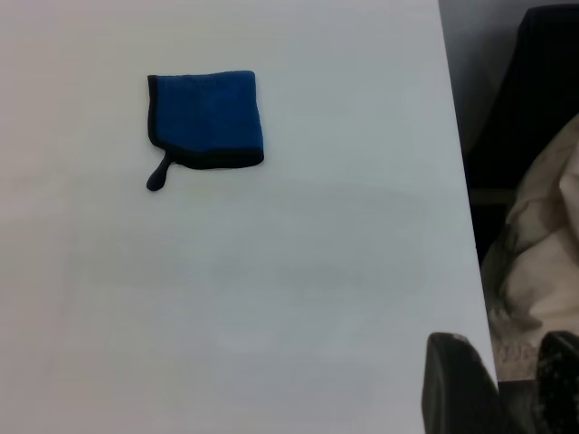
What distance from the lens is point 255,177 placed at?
54.4 centimetres

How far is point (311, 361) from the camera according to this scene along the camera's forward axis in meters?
0.461

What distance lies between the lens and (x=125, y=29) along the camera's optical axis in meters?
0.628

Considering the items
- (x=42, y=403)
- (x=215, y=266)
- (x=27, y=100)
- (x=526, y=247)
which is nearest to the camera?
(x=42, y=403)

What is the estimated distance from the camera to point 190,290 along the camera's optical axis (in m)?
0.485

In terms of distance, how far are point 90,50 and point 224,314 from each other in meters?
0.342

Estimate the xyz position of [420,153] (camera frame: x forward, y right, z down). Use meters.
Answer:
(0.570, 0.140, -0.071)

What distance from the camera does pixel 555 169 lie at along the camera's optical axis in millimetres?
713

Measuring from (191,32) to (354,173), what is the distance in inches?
10.07

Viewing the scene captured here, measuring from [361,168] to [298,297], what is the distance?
0.504ft

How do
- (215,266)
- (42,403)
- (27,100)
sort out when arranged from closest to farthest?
(42,403) → (215,266) → (27,100)

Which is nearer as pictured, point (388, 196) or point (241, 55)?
point (388, 196)

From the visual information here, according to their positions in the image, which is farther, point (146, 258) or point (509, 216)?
point (509, 216)

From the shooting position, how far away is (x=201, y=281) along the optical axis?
0.489 m

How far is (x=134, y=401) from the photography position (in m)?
0.438

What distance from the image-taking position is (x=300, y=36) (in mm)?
639

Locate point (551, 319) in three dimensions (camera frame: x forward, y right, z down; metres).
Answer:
(0.631, 0.303, 0.111)

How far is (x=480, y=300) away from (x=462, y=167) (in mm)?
144

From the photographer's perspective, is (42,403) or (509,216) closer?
(42,403)

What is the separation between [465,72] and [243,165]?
0.573 m

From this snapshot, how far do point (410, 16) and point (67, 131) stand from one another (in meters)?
0.414

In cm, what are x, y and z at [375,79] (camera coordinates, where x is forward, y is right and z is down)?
(61.4, 10.2, -15.9)

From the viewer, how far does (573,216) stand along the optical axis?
0.646 m
